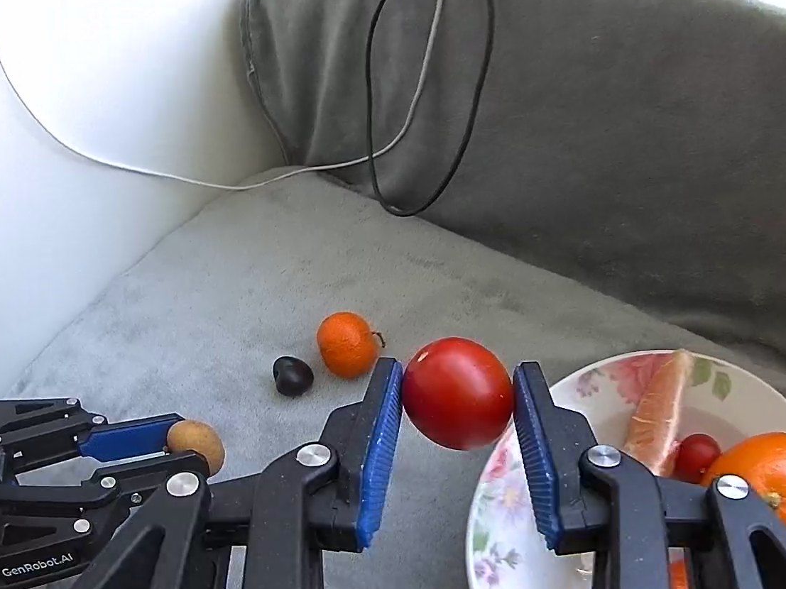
Which of the smooth red tomato at (456, 385) or the grey back cushion at (755, 171) is the shorter distance from the camera? The closer one is the smooth red tomato.
distance from camera to the cherry tomato at (700, 450)? Give it in millimeters. 167mm from the camera.
need width of the smooth red tomato at (456, 385)
Give it in millimeters. It's about 32mm across.
